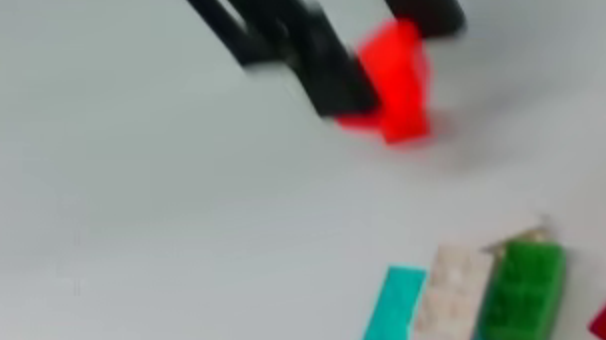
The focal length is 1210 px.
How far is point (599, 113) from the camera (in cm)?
39.2
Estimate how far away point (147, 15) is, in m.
0.521
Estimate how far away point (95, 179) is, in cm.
45.1
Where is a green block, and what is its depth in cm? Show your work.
Position in the image: (523, 307)
Opposite edges: (493, 287), (558, 305)
Apparent size = √((558 - 493)² + (305 - 287)²) = 67 px
True size ≈ 1.9 cm
Distance from the camera = focal length × true size / apparent size = 1210 × 1.9 / 67 = 34.3 cm
